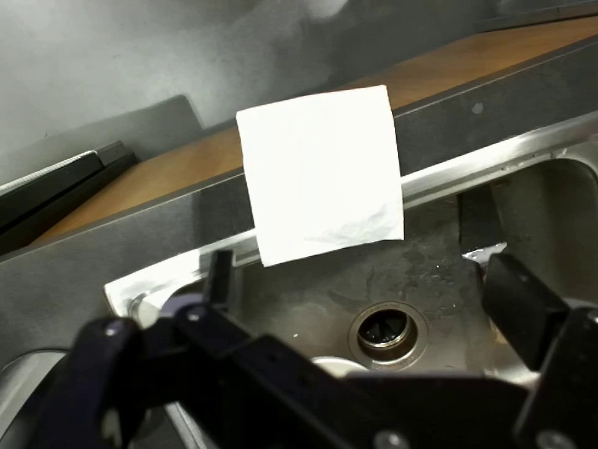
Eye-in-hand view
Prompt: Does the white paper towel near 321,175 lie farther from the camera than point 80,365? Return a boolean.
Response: True

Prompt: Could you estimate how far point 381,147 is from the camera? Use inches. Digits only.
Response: 16.7

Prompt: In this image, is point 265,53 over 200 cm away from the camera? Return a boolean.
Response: False

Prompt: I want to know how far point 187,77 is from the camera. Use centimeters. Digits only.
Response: 117.5

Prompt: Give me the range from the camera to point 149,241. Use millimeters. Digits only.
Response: 451

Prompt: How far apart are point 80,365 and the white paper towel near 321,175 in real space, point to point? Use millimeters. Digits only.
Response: 354

